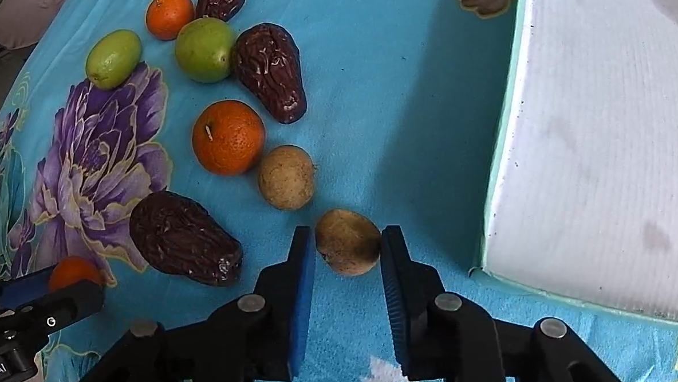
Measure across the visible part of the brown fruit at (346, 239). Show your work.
Real size: about 2.4 cm
Edge pixels: (343, 275), (350, 210)
Size in pixels = sqrt((350 - 343)^2 + (275 - 210)^2) = 65 px
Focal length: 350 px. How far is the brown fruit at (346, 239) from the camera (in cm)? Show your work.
Distance = focal length * real size / size in pixels = 350 * 2.4 / 65 = 12.9 cm
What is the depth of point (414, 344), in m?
0.070
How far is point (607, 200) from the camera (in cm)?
11.2
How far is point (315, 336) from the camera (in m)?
0.122
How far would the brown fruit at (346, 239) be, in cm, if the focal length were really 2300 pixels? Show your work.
Distance = focal length * real size / size in pixels = 2300 * 2.4 / 65 = 84.9 cm
